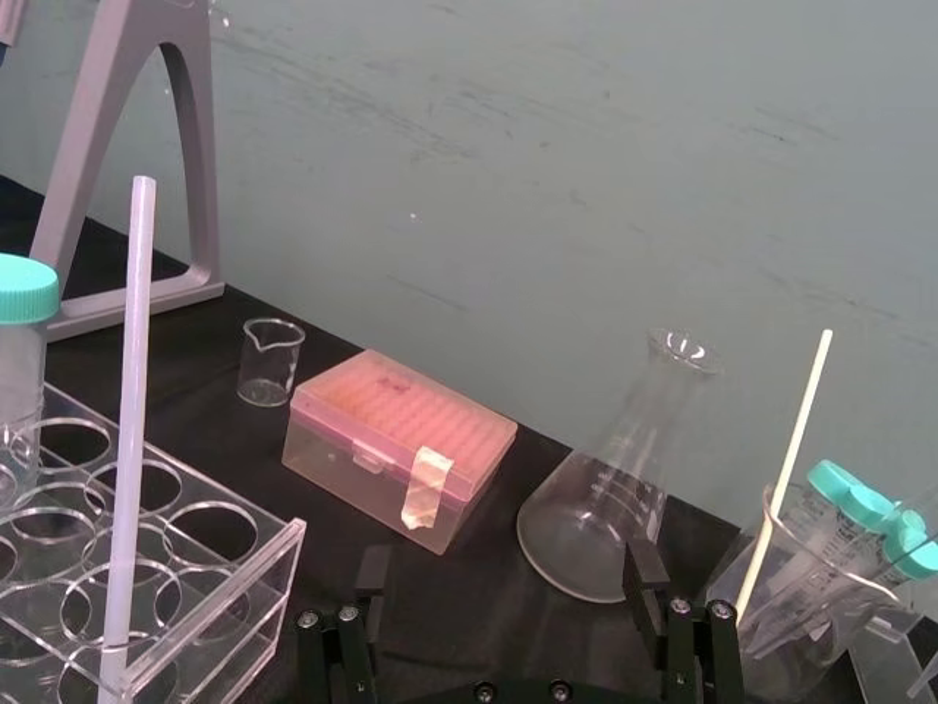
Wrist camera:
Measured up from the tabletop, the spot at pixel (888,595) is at 9.5 centimetres.
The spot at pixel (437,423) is 5.3 centimetres above the tabletop.
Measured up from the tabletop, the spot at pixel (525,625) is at 0.0 centimetres.
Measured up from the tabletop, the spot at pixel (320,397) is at 5.5 centimetres.
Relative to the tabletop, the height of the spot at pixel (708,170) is 22.6 centimetres.
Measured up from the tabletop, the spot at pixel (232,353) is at 0.0 centimetres.
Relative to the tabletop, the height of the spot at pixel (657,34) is 32.7 centimetres.
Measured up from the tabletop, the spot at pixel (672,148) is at 23.3 centimetres.
